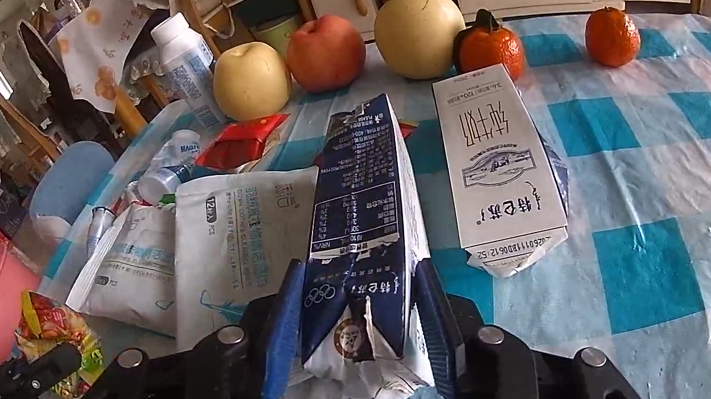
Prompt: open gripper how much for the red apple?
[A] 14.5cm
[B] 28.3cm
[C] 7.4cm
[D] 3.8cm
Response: C

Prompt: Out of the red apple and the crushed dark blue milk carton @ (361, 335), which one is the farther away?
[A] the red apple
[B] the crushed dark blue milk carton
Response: A

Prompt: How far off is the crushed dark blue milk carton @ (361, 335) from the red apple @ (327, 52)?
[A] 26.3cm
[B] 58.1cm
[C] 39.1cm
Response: A

